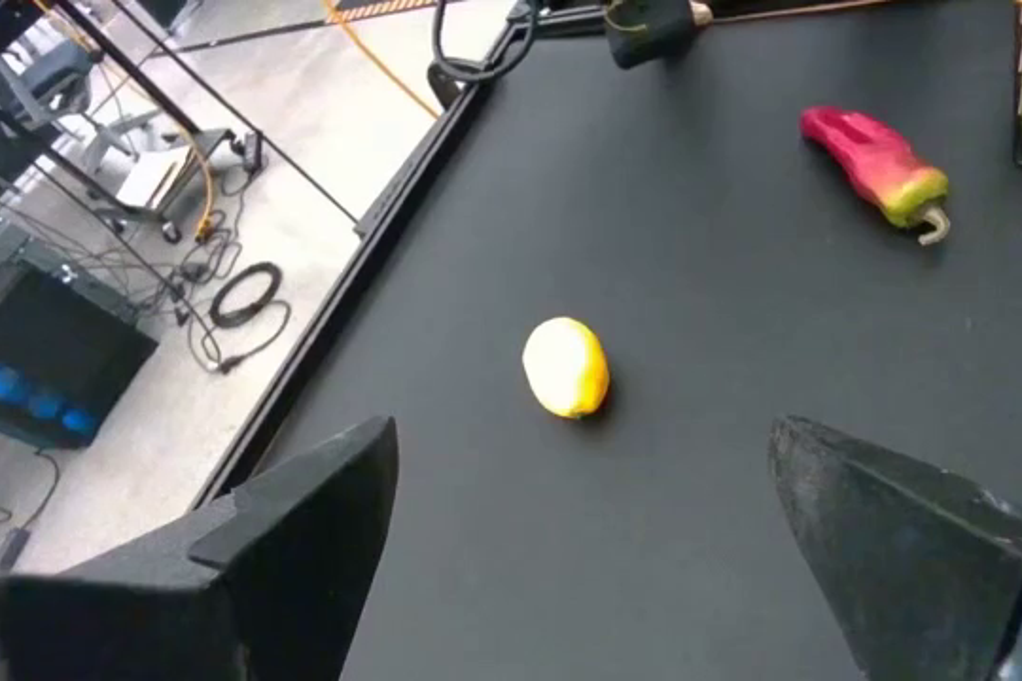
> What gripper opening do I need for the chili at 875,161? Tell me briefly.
Just about 0.041 metres.
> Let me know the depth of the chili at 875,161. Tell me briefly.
Somewhere near 0.362 metres.
